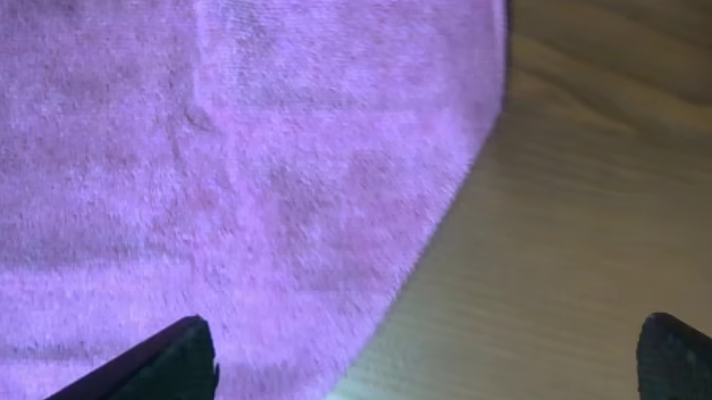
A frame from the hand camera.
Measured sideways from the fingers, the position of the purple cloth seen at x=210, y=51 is 97 millimeters to the left.
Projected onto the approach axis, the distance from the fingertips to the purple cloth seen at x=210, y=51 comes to 163 millimeters.
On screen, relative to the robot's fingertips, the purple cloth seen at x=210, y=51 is higher.
